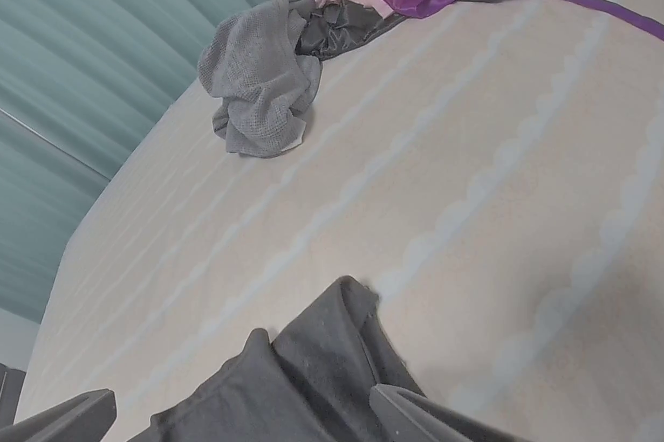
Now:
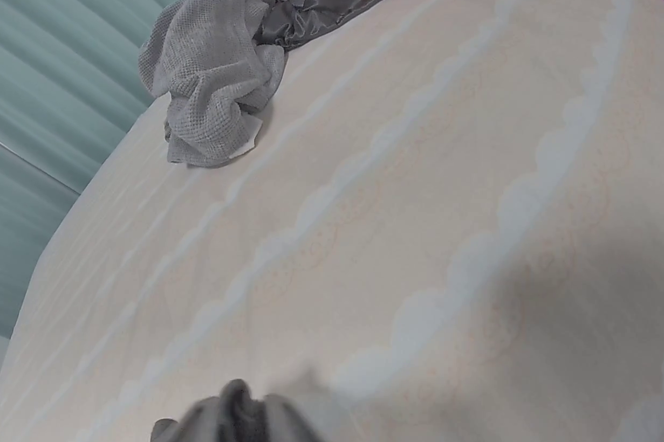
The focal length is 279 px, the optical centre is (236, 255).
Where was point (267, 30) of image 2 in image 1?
[305, 43]
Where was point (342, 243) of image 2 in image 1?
[372, 210]
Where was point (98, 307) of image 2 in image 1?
[163, 271]
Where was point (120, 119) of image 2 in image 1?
[146, 108]
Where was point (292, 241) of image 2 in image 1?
[338, 210]
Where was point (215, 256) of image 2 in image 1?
[278, 222]
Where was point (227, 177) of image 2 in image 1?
[281, 165]
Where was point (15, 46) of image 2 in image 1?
[44, 38]
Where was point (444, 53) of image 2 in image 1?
[445, 79]
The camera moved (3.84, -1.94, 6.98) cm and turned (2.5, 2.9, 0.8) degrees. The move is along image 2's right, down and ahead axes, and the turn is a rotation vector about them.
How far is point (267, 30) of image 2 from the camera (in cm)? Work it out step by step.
In image 1: (305, 43)
Lens distortion: too large to triangulate
Depth ≈ 26.8 cm
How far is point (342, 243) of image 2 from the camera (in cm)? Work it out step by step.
In image 1: (372, 210)
Lens distortion: too large to triangulate
Depth ≈ 11.9 cm
